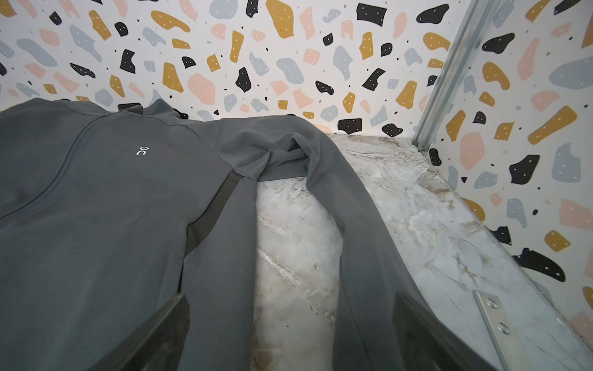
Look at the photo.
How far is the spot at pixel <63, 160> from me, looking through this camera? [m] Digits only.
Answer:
0.263
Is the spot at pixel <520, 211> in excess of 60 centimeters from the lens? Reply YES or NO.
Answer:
NO
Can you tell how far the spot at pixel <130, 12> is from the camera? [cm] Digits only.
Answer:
36.5
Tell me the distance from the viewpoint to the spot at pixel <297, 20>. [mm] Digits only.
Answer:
375
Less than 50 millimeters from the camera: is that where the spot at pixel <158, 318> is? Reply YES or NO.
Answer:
NO
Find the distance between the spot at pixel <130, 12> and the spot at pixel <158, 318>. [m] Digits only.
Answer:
0.509
